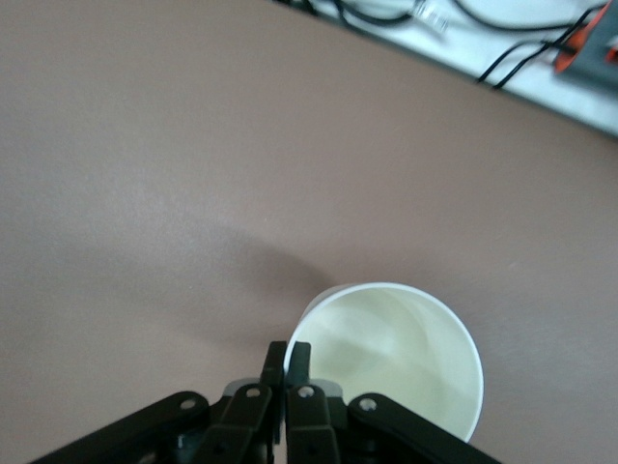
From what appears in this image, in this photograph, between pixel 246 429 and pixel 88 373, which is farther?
pixel 88 373

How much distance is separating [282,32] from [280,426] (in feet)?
0.82

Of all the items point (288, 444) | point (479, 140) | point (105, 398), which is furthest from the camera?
point (479, 140)

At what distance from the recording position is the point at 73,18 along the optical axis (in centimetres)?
25.5

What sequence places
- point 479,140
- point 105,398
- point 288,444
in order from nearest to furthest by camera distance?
point 288,444, point 105,398, point 479,140

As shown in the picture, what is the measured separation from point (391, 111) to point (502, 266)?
135mm

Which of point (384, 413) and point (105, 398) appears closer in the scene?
point (384, 413)

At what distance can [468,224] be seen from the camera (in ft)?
0.87

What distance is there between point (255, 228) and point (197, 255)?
1.68 inches

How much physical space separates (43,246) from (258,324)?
0.15 m

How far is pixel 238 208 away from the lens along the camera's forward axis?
255mm

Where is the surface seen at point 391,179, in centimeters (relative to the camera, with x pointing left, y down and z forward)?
(-5.6, -4.0, 26.2)

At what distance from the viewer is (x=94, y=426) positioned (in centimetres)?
24.1

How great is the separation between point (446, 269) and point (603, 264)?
4.60 inches

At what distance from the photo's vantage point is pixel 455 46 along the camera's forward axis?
281 millimetres

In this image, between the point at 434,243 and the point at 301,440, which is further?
the point at 434,243

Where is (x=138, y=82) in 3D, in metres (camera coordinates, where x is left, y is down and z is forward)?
(0.119, -0.105, 0.255)

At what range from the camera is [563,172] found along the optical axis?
27.1 cm

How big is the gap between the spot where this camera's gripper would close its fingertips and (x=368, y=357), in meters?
0.06

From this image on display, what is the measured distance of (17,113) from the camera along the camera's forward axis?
250 millimetres

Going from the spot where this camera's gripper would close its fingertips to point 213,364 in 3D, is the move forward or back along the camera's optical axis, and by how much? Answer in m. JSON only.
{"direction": "forward", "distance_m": 0.084}

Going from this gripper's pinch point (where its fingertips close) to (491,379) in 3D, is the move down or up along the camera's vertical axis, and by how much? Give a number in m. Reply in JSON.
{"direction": "down", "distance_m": 0.037}

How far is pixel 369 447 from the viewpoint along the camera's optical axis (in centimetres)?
10.7

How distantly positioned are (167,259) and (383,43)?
22.1 centimetres

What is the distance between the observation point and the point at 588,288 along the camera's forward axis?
0.875ft

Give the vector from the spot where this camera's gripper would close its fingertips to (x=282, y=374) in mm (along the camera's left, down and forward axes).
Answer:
(0, -12, -28)

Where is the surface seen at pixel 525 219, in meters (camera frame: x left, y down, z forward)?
(-0.153, -0.012, 0.267)
